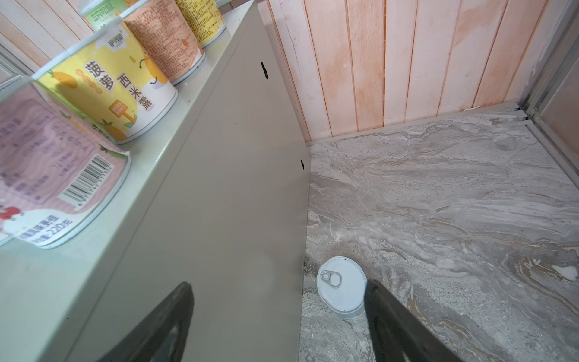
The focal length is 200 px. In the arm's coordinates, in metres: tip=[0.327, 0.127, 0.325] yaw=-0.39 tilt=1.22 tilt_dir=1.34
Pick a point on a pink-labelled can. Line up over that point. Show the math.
Pink-labelled can: pixel (63, 169)
Where the gripper would land: (352, 344)
Error right in the picture ≈ -0.096 m
Error up in the picture ≈ 0.051 m
Picture right, in the arm's axes = (cos(yaw), sin(yaw)) = (cos(-0.39), sin(-0.39)) = (0.925, -0.380)
Picture up, in the arm's axes = (-sin(yaw), cos(yaw)) = (0.380, 0.925)
Move = error right × picture right + error up × picture up = -0.096 × (0.925, -0.380) + 0.051 × (0.380, 0.925) = (-0.069, 0.084) m
Target = tip + move = (0.327, 0.127) + (-0.069, 0.084) = (0.258, 0.211) m
Distance to move = √((-0.069)² + 0.084²) = 0.109 m
Lined up before moving (within 0.02 m)? 0.109 ≥ 0.02, so no
